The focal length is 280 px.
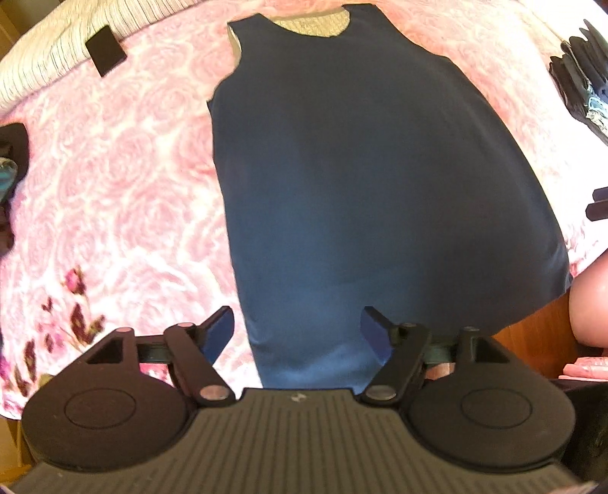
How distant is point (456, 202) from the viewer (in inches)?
12.30

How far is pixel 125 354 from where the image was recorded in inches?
2.93

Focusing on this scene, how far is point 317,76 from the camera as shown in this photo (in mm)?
380

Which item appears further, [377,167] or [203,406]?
[377,167]

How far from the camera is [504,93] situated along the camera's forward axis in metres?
0.368

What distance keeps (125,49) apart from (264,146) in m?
0.517

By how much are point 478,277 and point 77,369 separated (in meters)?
0.361

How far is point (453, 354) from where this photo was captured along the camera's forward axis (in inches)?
3.26

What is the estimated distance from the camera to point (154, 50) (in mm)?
439

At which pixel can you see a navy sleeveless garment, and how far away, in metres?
[361,152], 0.337 metres

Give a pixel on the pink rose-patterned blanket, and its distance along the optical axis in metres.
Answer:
[114, 170], 0.364 metres

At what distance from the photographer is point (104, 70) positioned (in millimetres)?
433

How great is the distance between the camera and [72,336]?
0.989ft

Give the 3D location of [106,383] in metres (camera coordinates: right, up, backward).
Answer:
(-0.050, -0.034, -0.055)

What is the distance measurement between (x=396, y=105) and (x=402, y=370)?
39.4 cm

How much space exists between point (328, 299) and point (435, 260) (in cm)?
12.9

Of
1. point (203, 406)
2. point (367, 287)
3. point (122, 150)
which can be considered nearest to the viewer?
point (203, 406)

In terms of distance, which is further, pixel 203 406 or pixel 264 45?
pixel 264 45

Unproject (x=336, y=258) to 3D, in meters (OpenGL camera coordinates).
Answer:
(0.039, -0.008, -0.298)
